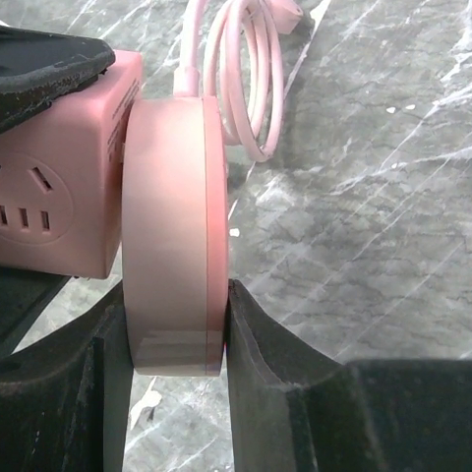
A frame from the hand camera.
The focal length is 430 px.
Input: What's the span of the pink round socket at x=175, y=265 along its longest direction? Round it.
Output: 8 cm
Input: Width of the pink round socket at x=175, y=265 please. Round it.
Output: 3 cm
